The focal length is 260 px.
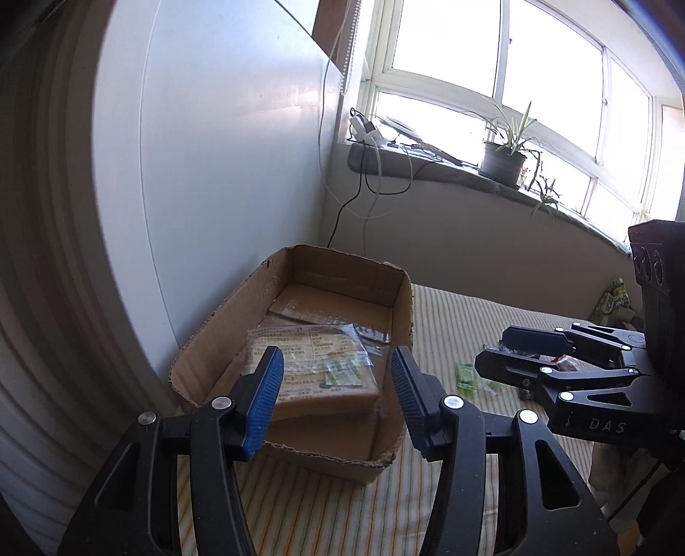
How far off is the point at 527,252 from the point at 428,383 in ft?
2.706

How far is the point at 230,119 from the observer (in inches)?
7.61

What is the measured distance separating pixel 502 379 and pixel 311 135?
0.495 metres

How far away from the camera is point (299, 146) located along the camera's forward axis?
1.302 ft

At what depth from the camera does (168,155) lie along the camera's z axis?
13.7cm

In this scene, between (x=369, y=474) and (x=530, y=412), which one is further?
(x=369, y=474)

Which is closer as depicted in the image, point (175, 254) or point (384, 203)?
point (175, 254)

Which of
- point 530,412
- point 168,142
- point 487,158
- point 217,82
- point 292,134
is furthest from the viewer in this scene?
point 487,158

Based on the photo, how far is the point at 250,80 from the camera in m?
0.195

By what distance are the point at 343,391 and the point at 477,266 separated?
68.1 centimetres

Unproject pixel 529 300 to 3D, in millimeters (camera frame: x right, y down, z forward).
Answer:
(674, 56, 744)

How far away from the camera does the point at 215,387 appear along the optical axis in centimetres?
21.3

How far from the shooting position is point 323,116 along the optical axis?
483 millimetres

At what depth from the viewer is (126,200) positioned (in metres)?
0.108

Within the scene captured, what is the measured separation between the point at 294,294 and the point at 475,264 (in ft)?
1.976

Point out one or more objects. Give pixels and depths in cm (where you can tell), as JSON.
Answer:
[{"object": "windowsill", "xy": [450, 171], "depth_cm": 61.9}, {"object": "open cardboard box", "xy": [400, 299]}, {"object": "green packet", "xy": [612, 305]}, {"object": "potted plant", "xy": [502, 161], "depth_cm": 59.7}]

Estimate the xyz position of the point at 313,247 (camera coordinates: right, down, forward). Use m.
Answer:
(-0.032, -0.050, 0.354)

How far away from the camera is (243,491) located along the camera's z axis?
14.2 centimetres
